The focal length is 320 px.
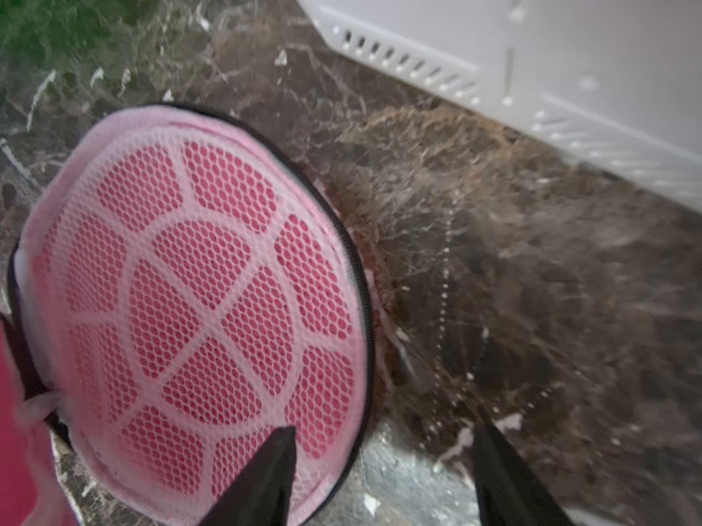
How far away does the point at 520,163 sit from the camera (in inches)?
4.36

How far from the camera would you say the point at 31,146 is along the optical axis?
230 millimetres

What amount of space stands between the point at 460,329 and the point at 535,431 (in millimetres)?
40

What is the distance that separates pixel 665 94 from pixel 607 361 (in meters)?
0.07

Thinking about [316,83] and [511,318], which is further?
[316,83]

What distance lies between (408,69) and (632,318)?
0.11 m

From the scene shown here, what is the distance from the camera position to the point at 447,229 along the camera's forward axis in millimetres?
120

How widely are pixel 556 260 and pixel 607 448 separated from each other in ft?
0.19

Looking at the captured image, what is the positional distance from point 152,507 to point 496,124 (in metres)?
0.22

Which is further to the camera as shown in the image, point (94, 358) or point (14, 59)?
point (14, 59)

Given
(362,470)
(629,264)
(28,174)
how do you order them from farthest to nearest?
(28,174) → (362,470) → (629,264)

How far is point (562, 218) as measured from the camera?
10.5 cm

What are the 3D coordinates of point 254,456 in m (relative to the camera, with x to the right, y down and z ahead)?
(-0.023, 0.045, 0.082)

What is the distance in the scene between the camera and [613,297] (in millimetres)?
98

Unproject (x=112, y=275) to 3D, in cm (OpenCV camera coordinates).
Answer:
(-11.4, 0.6, 16.7)

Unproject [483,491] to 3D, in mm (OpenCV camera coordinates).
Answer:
(36, 58, 85)

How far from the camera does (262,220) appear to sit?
135 mm

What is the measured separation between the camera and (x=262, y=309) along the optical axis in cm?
13.9

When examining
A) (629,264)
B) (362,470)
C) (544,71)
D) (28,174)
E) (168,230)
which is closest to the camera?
(544,71)

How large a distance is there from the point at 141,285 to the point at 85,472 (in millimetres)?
119

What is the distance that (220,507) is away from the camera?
68 mm

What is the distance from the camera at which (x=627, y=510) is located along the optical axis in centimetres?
9.5

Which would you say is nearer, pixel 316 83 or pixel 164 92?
pixel 316 83
